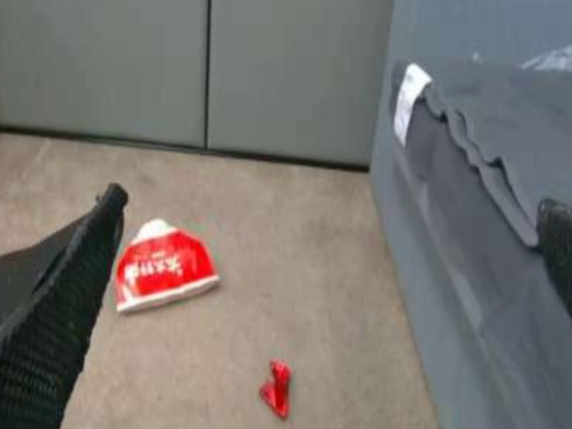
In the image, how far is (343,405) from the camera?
66.0 cm

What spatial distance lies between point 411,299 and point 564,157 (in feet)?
1.046

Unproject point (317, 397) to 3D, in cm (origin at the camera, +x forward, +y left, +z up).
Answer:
(66.8, -4.3, -19.1)

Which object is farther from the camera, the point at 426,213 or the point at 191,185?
the point at 191,185

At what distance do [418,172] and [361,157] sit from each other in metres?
0.540

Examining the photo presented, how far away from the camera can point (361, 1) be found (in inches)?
42.34

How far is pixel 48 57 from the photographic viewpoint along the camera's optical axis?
43.48 inches

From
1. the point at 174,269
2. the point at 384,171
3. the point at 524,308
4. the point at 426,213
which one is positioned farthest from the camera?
the point at 384,171

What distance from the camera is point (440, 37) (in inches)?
35.88

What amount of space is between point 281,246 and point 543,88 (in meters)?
0.495

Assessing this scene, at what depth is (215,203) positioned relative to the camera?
1.026m

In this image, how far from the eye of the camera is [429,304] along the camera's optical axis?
2.253 ft

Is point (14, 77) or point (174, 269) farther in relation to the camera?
point (14, 77)

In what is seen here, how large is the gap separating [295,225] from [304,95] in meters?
0.280

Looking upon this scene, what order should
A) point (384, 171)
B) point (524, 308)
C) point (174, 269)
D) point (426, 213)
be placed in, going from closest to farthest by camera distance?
point (524, 308) < point (426, 213) < point (174, 269) < point (384, 171)

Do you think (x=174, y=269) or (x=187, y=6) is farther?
(x=187, y=6)

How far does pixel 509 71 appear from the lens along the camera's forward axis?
2.706 feet

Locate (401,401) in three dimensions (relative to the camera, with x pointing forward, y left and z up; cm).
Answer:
(67.5, -16.2, -19.8)

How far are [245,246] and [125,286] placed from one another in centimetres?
23.9

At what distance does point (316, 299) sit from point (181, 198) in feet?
1.187

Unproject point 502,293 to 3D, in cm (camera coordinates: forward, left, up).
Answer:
(43.5, -19.7, -5.4)

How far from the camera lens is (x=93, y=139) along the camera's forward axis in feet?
3.863

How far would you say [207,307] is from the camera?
783 millimetres
